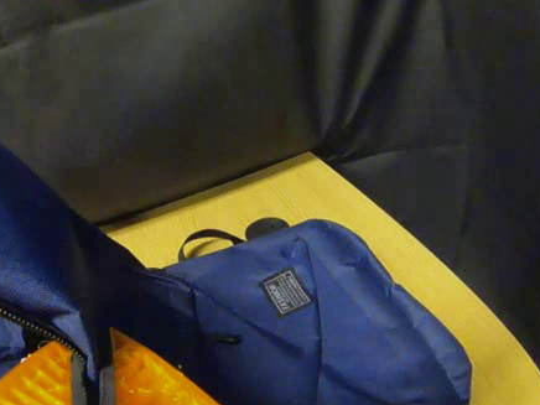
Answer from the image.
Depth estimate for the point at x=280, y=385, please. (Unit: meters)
0.265 m
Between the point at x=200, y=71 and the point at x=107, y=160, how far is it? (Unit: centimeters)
17.5 cm
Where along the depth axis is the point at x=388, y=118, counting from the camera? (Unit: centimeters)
65.5 cm
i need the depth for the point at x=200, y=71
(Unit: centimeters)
45.8 cm
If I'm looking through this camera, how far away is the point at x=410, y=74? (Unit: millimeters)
615 mm
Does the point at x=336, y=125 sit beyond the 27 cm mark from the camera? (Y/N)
Y
